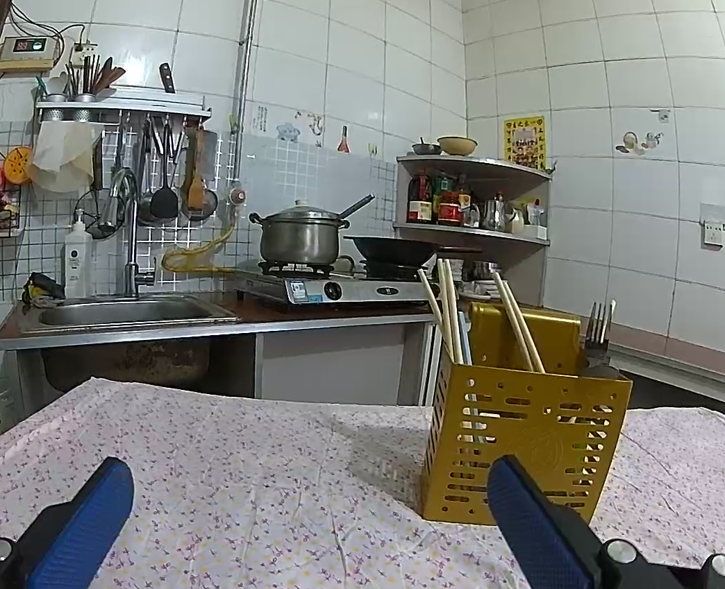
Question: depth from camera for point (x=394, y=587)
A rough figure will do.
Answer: Close to 220mm.

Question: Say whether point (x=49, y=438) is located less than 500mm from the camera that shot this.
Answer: Yes.

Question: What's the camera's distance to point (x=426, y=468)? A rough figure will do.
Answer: 330mm or so.

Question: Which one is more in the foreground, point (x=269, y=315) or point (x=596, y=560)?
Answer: I'd say point (x=596, y=560).

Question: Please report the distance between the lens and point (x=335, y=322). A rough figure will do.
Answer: 1106mm from the camera.

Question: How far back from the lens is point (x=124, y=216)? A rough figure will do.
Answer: Roughly 1177mm.

